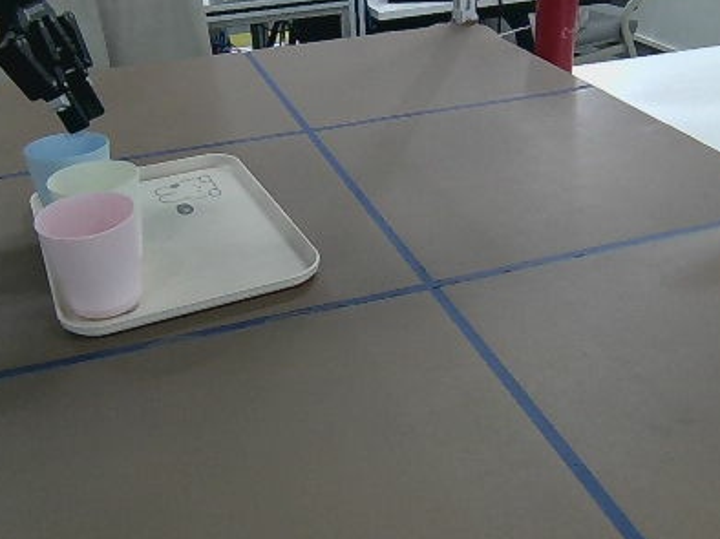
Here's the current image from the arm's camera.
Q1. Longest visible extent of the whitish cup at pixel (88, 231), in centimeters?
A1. around 10.5cm

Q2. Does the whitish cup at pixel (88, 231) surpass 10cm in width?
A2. No

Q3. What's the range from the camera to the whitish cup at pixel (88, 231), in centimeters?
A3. About 69.1cm.

